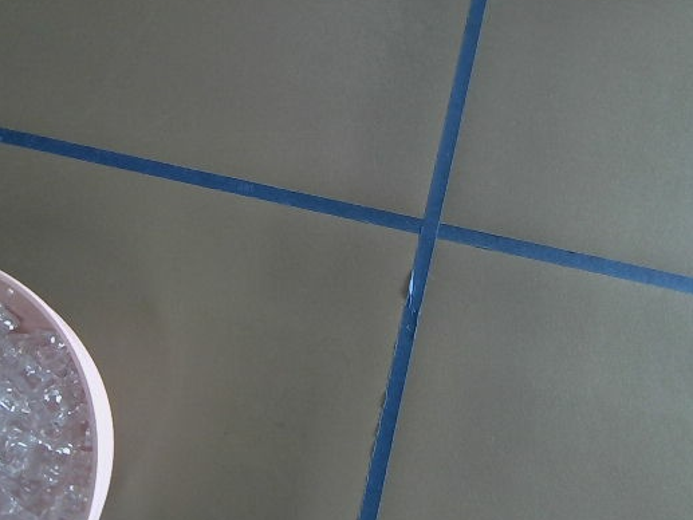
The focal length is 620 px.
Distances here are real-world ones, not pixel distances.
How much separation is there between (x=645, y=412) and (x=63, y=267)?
36.8 centimetres

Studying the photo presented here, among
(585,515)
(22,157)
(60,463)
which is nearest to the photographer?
(60,463)

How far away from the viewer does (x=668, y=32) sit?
0.424 meters

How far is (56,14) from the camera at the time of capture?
0.422m

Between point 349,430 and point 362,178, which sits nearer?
point 349,430

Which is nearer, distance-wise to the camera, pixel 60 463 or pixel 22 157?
pixel 60 463

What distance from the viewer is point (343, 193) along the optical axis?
15.71 inches

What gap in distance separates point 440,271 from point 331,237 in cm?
7.1

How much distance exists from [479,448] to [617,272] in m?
0.139

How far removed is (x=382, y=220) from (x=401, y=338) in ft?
0.248

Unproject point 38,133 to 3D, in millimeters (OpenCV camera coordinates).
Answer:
(-205, -84, 405)

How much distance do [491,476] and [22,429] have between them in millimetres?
265

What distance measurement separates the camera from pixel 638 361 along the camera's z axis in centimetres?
38.1

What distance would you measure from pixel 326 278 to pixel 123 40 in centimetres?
21.5

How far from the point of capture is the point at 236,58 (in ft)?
1.367

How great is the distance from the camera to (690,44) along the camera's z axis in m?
0.423

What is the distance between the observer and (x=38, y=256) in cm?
38.8

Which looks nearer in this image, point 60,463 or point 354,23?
point 60,463

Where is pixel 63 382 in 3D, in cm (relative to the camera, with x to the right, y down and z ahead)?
(-15.5, 6.7, 33.4)

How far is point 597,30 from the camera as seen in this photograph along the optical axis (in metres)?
0.424

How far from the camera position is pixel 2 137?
0.404 meters

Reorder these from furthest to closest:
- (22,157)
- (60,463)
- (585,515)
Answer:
1. (22,157)
2. (585,515)
3. (60,463)

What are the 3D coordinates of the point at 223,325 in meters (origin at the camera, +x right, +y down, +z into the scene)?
(-0.077, 0.040, 0.382)
